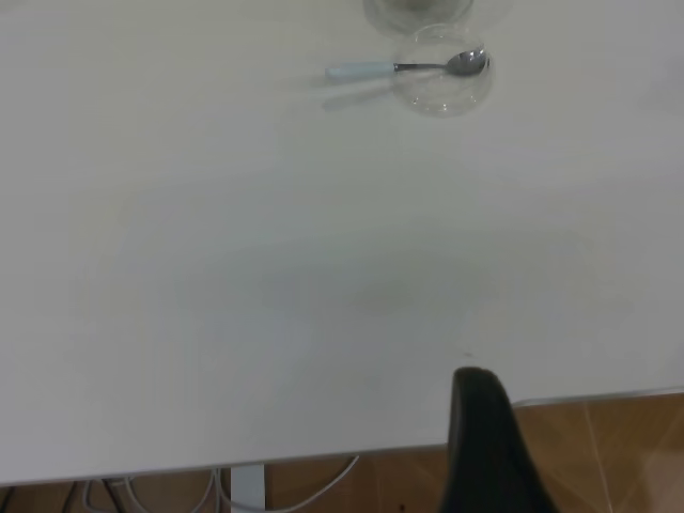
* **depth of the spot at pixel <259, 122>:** 56.6 cm.
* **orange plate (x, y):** No orange plate in view.
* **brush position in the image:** Not in this picture.
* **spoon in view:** Yes.
